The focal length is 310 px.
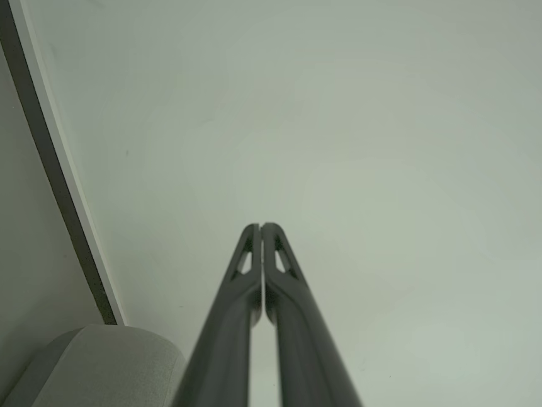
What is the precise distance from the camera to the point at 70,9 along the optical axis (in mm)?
507

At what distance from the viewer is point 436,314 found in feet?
2.917

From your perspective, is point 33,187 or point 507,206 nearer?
point 33,187

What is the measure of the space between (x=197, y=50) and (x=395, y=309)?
0.826 meters

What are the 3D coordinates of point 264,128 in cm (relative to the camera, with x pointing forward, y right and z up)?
(62.3, -1.3, 15.1)

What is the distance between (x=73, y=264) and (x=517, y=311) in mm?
1236

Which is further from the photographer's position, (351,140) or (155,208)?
(155,208)

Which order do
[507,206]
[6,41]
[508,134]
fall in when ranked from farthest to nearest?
[507,206]
[508,134]
[6,41]

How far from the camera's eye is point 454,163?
25.87 inches

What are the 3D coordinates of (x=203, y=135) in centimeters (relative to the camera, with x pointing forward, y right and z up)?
(62.8, -13.8, 13.9)

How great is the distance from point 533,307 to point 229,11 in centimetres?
108.0

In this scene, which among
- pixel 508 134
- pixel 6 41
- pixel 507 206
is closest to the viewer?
pixel 6 41

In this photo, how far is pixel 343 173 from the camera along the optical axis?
0.675m

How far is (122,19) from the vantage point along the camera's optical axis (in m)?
0.518

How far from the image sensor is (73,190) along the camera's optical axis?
26.58 inches

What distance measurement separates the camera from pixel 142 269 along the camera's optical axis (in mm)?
815

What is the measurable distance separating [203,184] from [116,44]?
1.027ft

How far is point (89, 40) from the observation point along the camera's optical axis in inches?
20.99

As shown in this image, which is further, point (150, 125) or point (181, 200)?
point (181, 200)

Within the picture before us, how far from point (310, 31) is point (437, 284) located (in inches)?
27.62

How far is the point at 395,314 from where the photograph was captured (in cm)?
89.2

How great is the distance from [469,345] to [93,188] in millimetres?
1173

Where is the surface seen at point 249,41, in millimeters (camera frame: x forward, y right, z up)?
(543, -37, 287)
